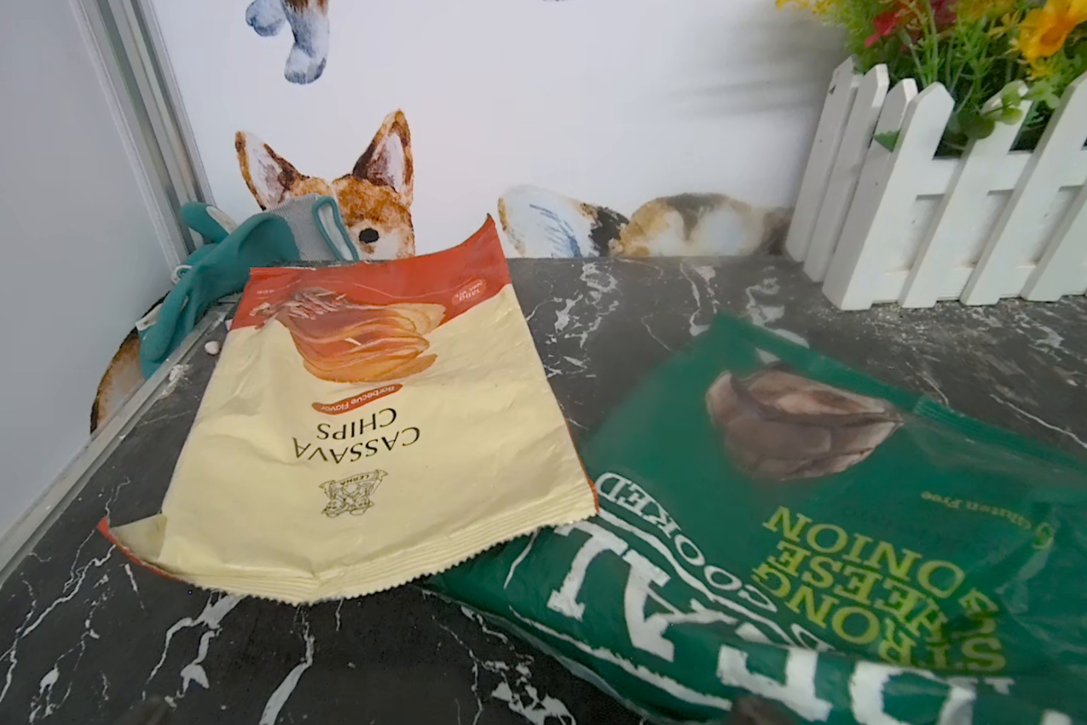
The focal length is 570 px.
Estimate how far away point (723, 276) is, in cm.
40.6
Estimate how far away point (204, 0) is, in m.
0.40
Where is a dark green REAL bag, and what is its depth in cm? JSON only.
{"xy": [836, 551], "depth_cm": 19.4}
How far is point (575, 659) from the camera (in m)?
0.18
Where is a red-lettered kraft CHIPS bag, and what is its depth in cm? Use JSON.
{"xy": [376, 451], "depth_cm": 27.9}
